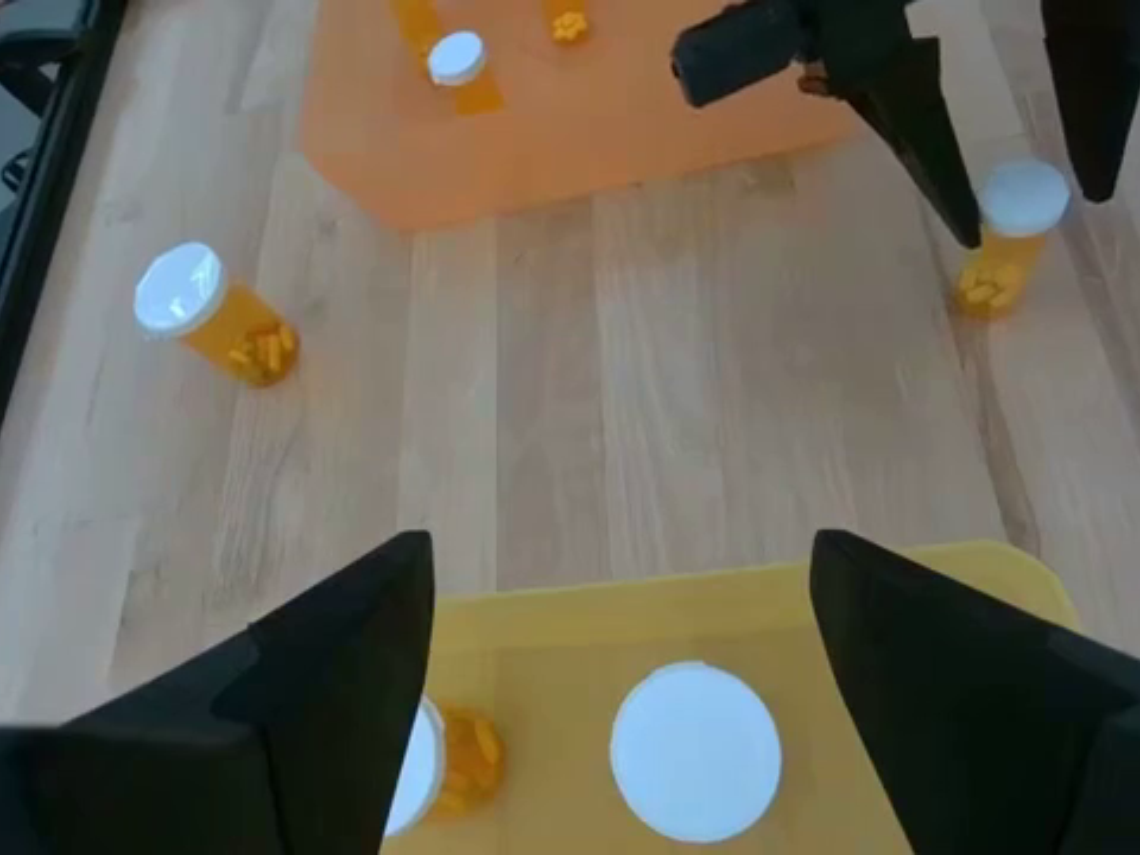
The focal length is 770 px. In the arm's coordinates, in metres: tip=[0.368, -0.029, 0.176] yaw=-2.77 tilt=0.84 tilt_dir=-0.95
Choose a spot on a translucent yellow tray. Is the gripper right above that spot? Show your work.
Translucent yellow tray: at (542, 654)
Spot straight below the gripper: (710, 686)
Gap right in the picture: about -0.068 m
Gap up in the picture: about 0.024 m
Picture right, in the arm's axes = (cos(yaw), sin(yaw)) = (cos(-2.77), sin(-2.77)) = (-0.932, -0.363)
Picture up, in the arm's axes = (-sin(yaw), cos(yaw)) = (0.363, -0.932)
Move = gap right * picture right + gap up * picture up = -0.068 * (-0.932, -0.363) + 0.024 * (0.363, -0.932) = (0.072, 0.002) m
Target = tip + move = (0.368, -0.029) + (0.072, 0.002) = (0.440, -0.027) m
Length of the move = sqrt(0.072^2 + 0.002^2) = 0.072 m
Lined up (within 0.02 m)? 0.072 >= 0.02, so no
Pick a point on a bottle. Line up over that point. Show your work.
Bottle: at (1022, 198)
Spot straight below the gripper: (710, 686)
Gap right in the picture: about 0.111 m
Gap up in the picture: about 0.145 m
Picture right, in the arm's axes = (cos(yaw), sin(yaw)) = (cos(-2.77), sin(-2.77)) = (-0.932, -0.363)
Picture up, in the arm's axes = (-sin(yaw), cos(yaw)) = (0.363, -0.932)
Move = gap right * picture right + gap up * picture up = 0.111 * (-0.932, -0.363) + 0.145 * (0.363, -0.932) = (-0.051, -0.175) m
Target = tip + move = (0.368, -0.029) + (-0.051, -0.175) = (0.317, -0.204) m
Length of the move = sqrt((-0.051)^2 + (-0.175)^2) = 0.182 m
Already lined up (within 0.02 m)? 0.182 >= 0.02, so no
